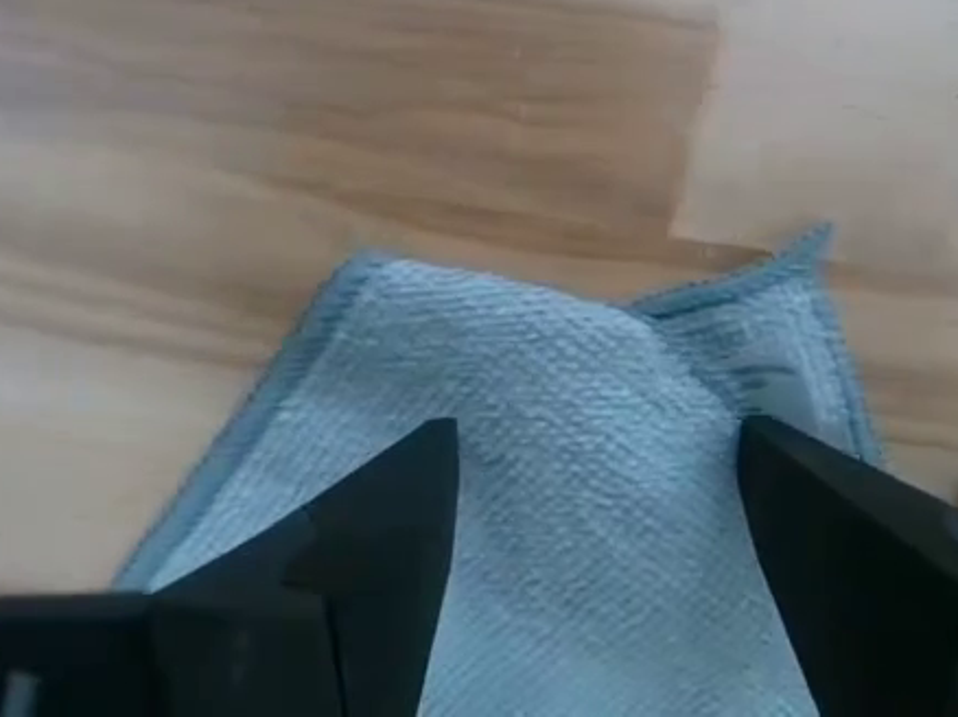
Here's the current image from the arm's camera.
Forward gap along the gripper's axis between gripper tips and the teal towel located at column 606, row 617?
0.7 centimetres
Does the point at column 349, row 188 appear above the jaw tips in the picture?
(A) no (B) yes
B
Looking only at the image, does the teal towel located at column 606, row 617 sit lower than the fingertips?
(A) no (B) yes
B
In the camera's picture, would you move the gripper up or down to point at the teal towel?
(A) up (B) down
B
